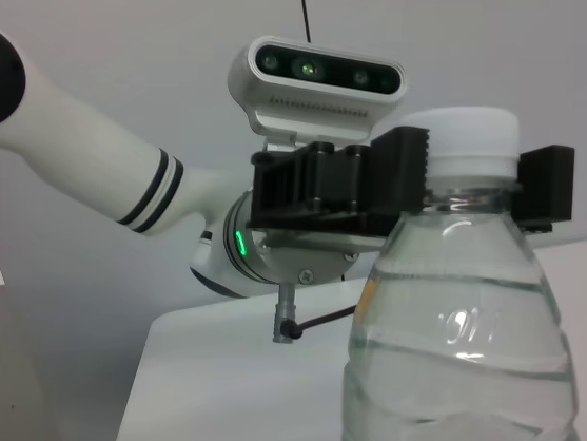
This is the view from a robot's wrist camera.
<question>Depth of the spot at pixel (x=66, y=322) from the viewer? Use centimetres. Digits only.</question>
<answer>77</answer>
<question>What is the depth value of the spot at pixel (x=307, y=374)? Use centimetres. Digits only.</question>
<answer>61</answer>
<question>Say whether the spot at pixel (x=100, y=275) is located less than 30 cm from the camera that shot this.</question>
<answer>no</answer>
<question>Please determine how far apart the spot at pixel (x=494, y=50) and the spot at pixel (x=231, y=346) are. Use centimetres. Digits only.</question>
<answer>43</answer>
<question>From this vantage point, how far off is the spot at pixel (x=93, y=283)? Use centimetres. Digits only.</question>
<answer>76</answer>
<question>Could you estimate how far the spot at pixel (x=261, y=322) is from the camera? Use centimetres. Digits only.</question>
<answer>72</answer>
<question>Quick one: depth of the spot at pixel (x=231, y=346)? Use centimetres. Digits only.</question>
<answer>68</answer>
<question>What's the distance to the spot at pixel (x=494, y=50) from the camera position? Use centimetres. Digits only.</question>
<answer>71</answer>
